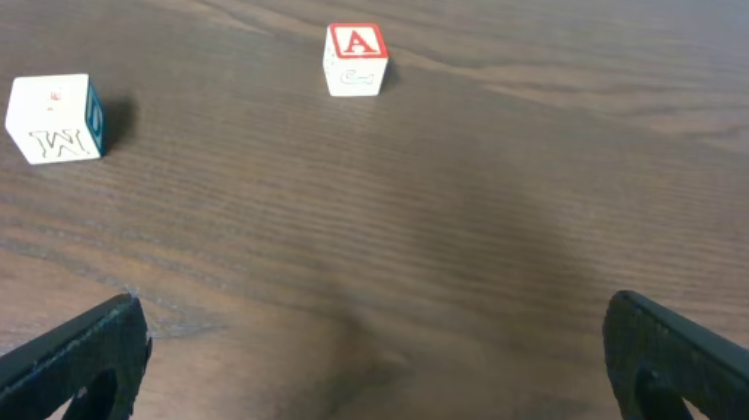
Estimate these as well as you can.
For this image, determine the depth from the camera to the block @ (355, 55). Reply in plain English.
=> I'd estimate 25.6 centimeters.
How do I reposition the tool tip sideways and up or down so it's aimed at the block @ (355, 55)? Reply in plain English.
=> Approximately 0.8 centimeters left and 1.5 centimeters up.
